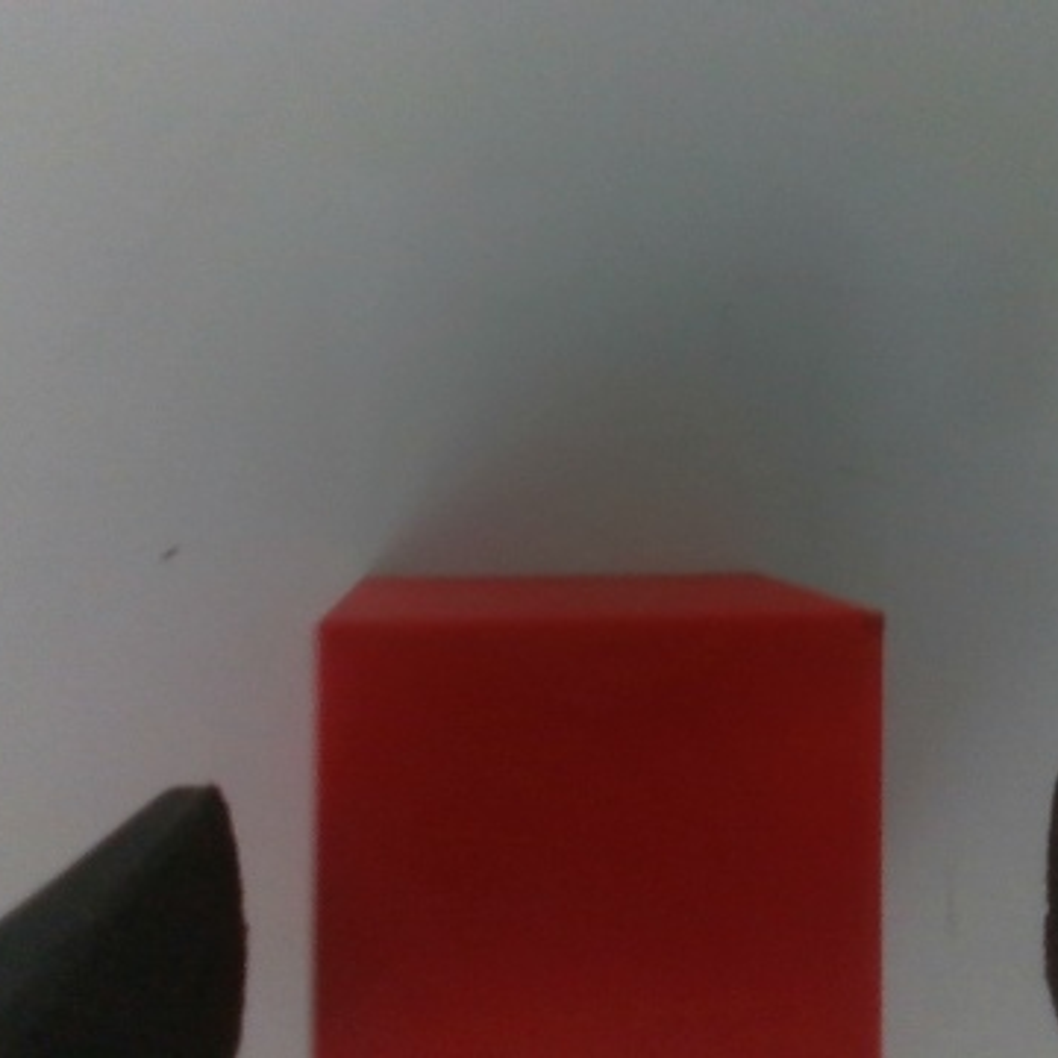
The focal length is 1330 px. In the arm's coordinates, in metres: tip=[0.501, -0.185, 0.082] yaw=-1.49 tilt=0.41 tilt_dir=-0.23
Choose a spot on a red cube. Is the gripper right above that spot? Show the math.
Red cube: at (598, 809)
Where the gripper would land: (668, 852)
Error right in the image ≈ -0.007 m
Error up in the image ≈ 0.005 m
Image right, in the arm's axes = (cos(yaw), sin(yaw)) = (cos(-1.49), sin(-1.49)) = (0.081, -0.997)
Image up, in the arm's axes = (-sin(yaw), cos(yaw)) = (0.997, 0.081)
Move = error right × image right + error up × image up = -0.007 × (0.081, -0.997) + 0.005 × (0.997, 0.081) = (0.004, 0.007) m
Target = tip + move = (0.501, -0.185) + (0.004, 0.007) = (0.505, -0.178) m
Distance to move = √(0.004² + 0.007²) = 0.008 m
Lined up (within 0.02 m)? 0.008 < 0.02, so yes
